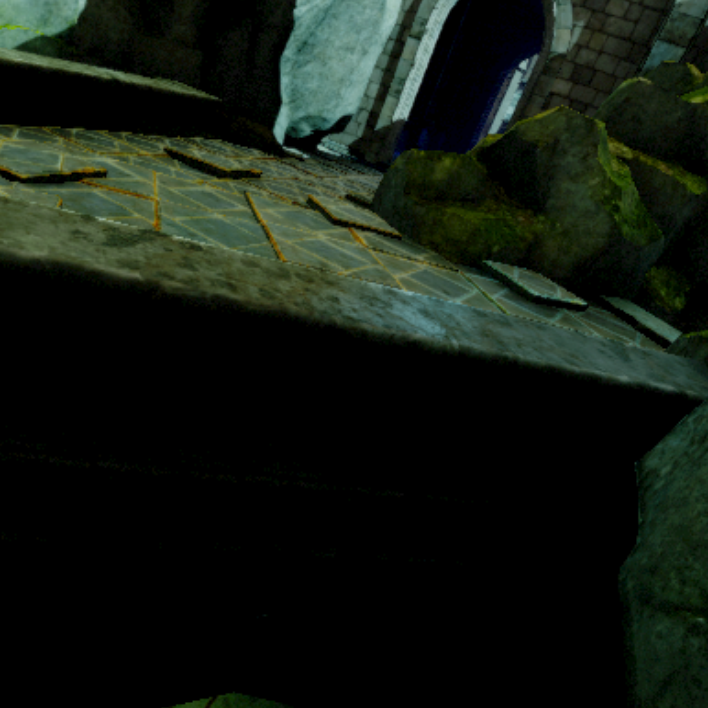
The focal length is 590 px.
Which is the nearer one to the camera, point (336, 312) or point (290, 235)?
point (336, 312)

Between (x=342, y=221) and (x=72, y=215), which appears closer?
(x=72, y=215)

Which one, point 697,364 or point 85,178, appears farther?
point 85,178

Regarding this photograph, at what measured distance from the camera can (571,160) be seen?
8536 mm

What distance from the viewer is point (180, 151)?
810cm

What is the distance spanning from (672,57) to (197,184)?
10386 millimetres

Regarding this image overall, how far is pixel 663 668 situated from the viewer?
70.8 inches

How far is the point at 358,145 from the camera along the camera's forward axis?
1509 cm

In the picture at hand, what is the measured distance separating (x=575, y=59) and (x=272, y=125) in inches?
262

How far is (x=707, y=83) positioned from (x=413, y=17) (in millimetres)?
6523

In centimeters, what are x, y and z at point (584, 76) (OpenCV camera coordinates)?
(484, -596, 1308)

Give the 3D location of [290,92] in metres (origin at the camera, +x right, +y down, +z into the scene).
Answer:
(-1.38, -5.43, 12.12)

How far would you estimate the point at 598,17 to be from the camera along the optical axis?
12.7 m

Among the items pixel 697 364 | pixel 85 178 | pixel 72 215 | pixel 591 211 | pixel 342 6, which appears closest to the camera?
pixel 72 215

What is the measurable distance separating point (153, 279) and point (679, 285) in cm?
973

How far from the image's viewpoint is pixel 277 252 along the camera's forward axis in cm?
553

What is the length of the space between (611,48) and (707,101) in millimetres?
3773

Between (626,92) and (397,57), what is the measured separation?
6.17 meters

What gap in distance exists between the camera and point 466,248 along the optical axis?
8.06m

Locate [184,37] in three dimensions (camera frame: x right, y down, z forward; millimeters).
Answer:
(-2995, -5504, 9979)

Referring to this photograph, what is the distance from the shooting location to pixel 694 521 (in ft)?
7.02

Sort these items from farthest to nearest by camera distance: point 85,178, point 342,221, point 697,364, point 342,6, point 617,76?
1. point 617,76
2. point 342,6
3. point 342,221
4. point 85,178
5. point 697,364

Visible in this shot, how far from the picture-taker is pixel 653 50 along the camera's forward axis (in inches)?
484
